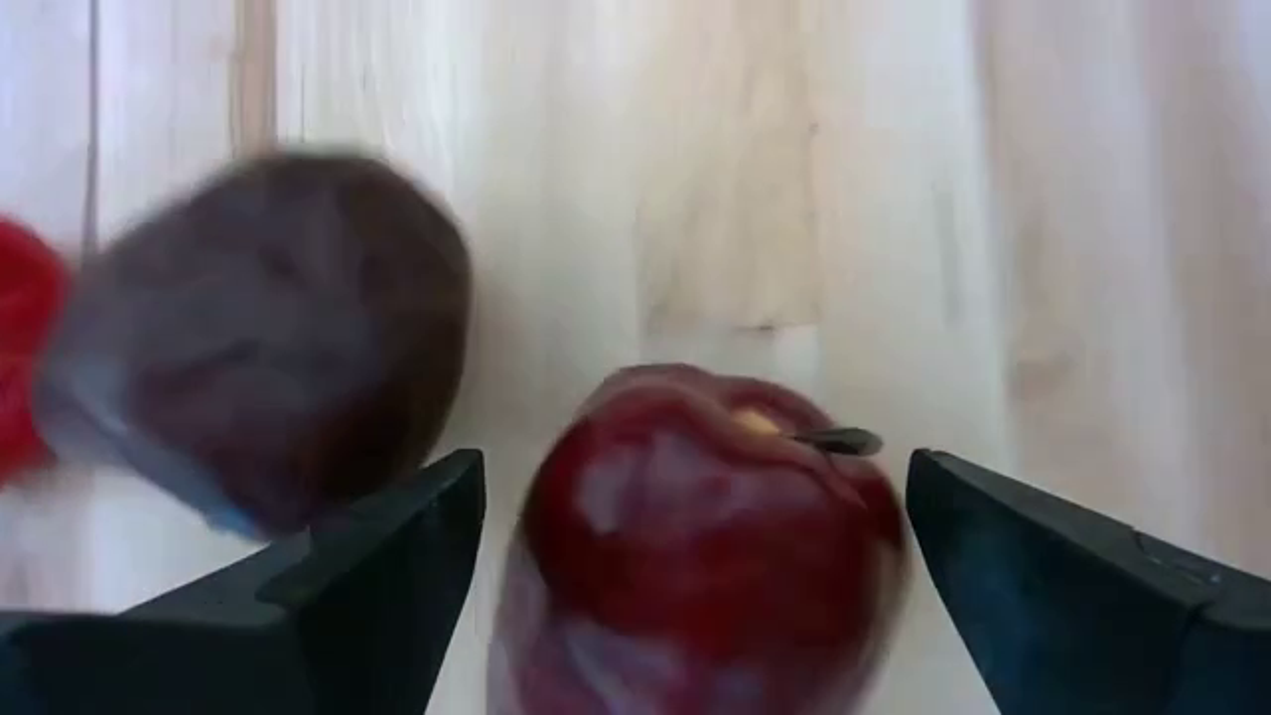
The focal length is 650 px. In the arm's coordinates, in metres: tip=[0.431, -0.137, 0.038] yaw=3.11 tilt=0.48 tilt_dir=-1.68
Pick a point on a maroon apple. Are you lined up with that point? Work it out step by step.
Maroon apple: at (700, 535)
Spot straight below the gripper: (700, 476)
Offset right in the picture ≈ -0.003 m
Offset up in the picture ≈ -0.007 m
Picture right, in the arm's axes = (cos(yaw), sin(yaw)) = (cos(3.11), sin(3.11)) = (-1.000, 0.032)
Picture up, in the arm's axes = (-sin(yaw), cos(yaw)) = (-0.032, -1.000)
Move = offset right × picture right + offset up × picture up = -0.003 × (-1.000, 0.032) + (-0.007) × (-0.032, -1.000) = (0.003, 0.007) m
Target = tip + move = (0.431, -0.137) + (0.003, 0.007) = (0.434, -0.130) m
Distance to move = √(0.003² + 0.007²) = 0.008 m
Lined up (within 0.02 m)? 0.008 < 0.02, so yes
